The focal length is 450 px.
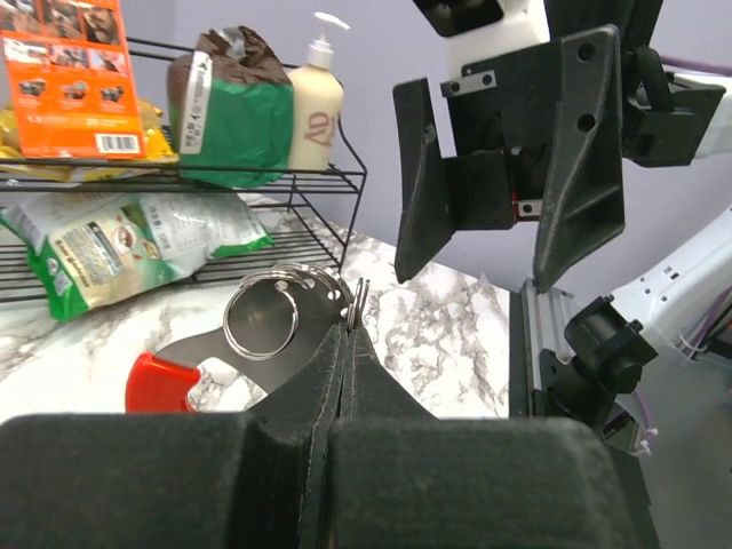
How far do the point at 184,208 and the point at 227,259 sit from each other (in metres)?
0.13

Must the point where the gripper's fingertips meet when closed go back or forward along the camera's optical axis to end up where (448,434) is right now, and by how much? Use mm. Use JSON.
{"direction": "back", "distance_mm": 117}

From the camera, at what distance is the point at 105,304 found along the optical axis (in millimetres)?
472

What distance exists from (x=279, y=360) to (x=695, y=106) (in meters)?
0.32

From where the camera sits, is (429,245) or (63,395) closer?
(429,245)

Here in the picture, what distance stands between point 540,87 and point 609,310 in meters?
0.34

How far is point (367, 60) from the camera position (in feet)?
2.35

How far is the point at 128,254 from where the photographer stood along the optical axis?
1.544 feet

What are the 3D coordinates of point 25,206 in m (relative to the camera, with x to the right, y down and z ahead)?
(-0.364, -0.078, 0.470)

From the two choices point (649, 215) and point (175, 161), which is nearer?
point (175, 161)

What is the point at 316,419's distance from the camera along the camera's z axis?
0.07 meters

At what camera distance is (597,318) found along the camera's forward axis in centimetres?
50.3

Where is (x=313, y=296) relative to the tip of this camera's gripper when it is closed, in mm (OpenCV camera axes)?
(-12, -13, 1)

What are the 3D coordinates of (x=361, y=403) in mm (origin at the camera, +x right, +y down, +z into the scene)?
(-1, 23, 83)

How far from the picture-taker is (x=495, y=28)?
0.24m

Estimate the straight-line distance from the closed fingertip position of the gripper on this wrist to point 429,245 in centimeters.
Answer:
13.3

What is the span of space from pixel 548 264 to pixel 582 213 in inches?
1.91

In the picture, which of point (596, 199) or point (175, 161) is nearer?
point (596, 199)

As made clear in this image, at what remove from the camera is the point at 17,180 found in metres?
0.41

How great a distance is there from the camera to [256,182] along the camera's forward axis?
532 millimetres

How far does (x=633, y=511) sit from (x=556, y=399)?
142 mm

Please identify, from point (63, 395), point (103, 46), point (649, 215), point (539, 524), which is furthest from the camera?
point (649, 215)

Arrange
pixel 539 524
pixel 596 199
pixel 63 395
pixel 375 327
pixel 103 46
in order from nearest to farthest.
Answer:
pixel 539 524, pixel 596 199, pixel 63 395, pixel 103 46, pixel 375 327

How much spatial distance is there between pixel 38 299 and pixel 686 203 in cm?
89.1

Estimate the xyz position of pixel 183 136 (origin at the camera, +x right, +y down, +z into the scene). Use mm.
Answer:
(-190, -147, 457)

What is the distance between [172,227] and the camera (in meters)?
0.51

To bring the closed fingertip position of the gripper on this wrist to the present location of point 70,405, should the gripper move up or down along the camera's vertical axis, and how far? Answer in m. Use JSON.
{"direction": "down", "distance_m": 0.093}
